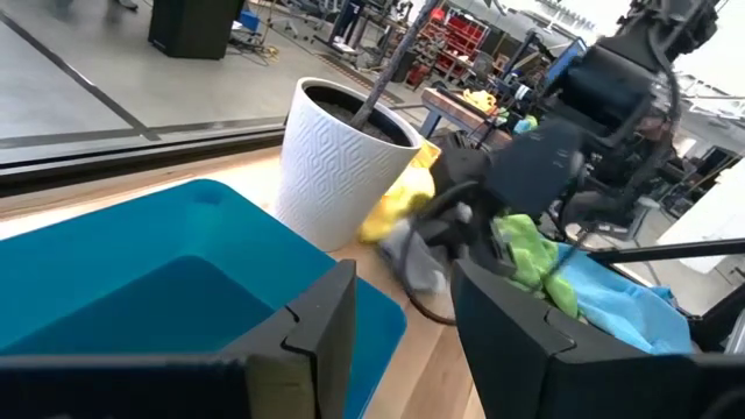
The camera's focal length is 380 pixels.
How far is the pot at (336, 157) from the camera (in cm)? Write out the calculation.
Real size: about 10.6 cm
Edges: (285, 130), (379, 197)
Apparent size = sqrt((379 - 285)^2 + (197 - 130)^2) = 115 px
Distance = focal length * real size / apparent size = 380 * 10.6 / 115 = 35.0 cm
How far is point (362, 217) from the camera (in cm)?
38.5
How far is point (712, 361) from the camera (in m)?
0.035
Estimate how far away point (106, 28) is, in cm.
290.0
